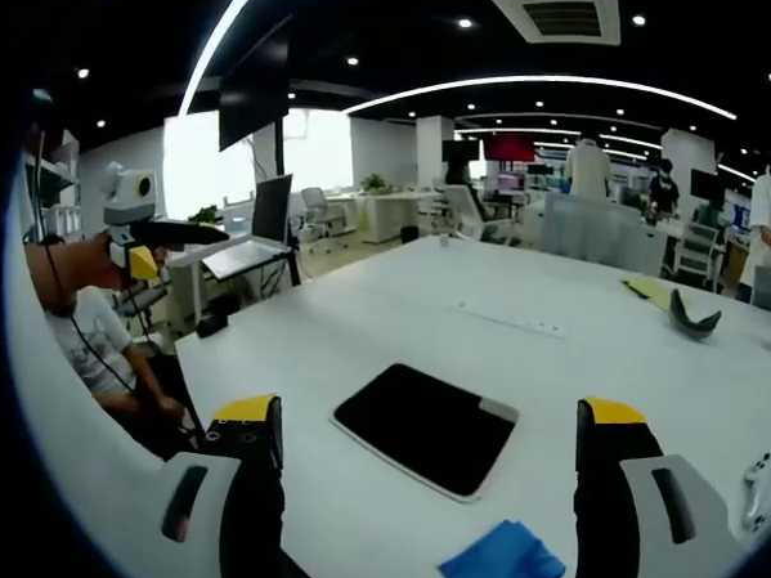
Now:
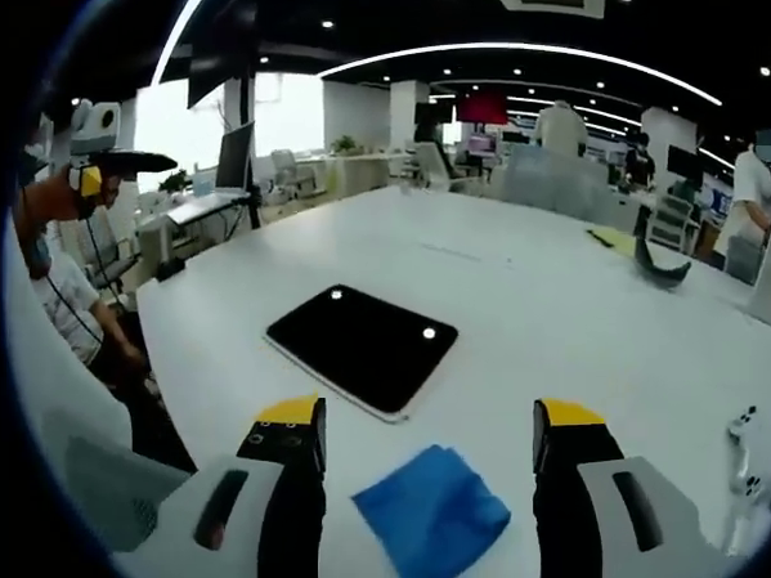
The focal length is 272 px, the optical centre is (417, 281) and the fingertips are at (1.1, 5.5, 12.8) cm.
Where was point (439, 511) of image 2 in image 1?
[510, 574]
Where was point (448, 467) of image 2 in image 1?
[517, 538]
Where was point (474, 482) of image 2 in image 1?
[536, 546]
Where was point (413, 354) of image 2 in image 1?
[479, 438]
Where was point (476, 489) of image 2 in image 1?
[538, 552]
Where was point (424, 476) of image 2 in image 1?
[498, 548]
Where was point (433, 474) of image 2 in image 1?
[505, 545]
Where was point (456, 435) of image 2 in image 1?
[521, 510]
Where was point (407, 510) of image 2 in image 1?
[484, 575]
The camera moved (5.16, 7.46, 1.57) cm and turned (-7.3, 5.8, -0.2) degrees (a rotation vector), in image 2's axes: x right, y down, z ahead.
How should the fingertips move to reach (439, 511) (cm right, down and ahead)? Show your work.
Same point in image 1: (510, 574)
Lens distortion: too large to triangulate
Depth by eye: about 14.4 cm
Right of the camera: about 1.6 cm
Down from the camera: about 16.7 cm
Offset = (right, down, depth) - fingertips = (1.6, 16.7, 14.4) - (1.1, 5.5, 12.8) = (0.5, 11.2, 1.6) cm
Would the fingertips close on that exact spot? no
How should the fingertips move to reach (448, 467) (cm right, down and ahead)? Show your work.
Same point in image 1: (517, 538)
Lens distortion: too large to triangulate
Depth by eye: about 18.0 cm
Right of the camera: about 2.5 cm
Down from the camera: about 15.0 cm
Offset = (right, down, depth) - fingertips = (2.5, 15.0, 18.0) - (1.1, 5.5, 12.8) = (1.4, 9.5, 5.2) cm
Would the fingertips close on that exact spot? no
